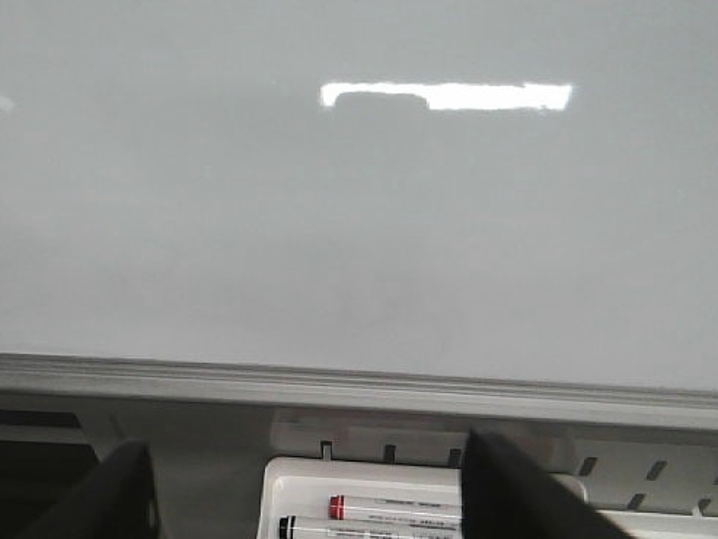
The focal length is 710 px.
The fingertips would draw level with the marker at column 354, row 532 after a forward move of 9.9 in.
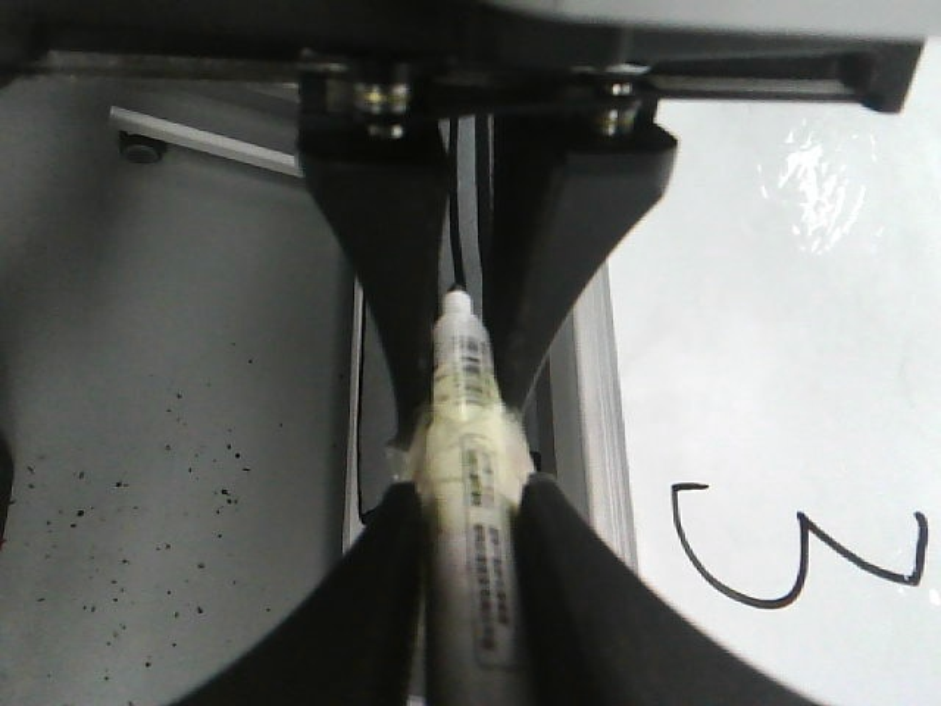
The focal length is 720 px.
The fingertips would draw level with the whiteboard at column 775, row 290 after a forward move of 7.9 in.
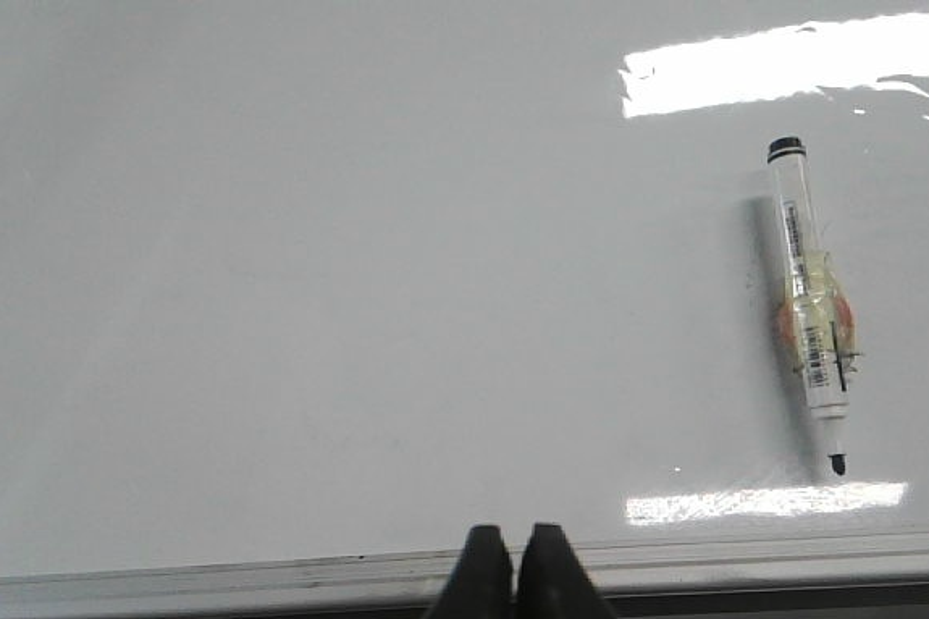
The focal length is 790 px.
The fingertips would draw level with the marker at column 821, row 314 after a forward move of 7.7 in.
